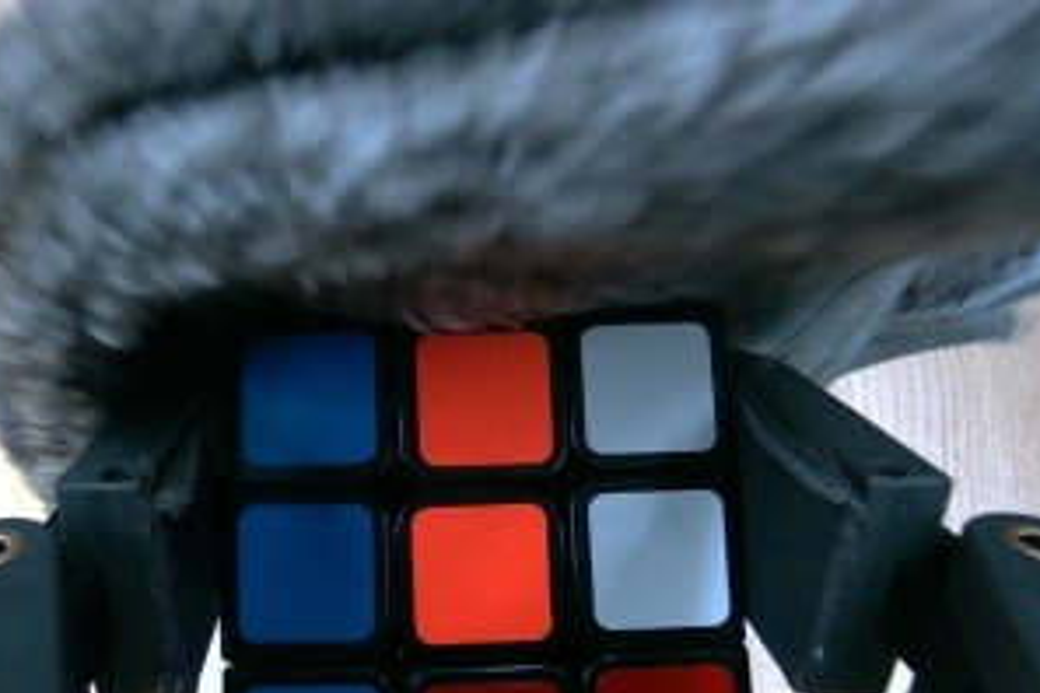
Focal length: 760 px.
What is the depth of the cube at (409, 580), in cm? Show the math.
True size ≈ 5.8 cm
Opposite edges: (222, 588), (740, 566)
Size in pixels = sqrt((740 - 222)^2 + (588 - 566)^2) = 518 px
Depth = focal length * true size / size in pixels = 760 * 5.8 / 518 = 8.5 cm
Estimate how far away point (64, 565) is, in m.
0.07
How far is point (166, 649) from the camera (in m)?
0.08
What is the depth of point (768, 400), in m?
0.09
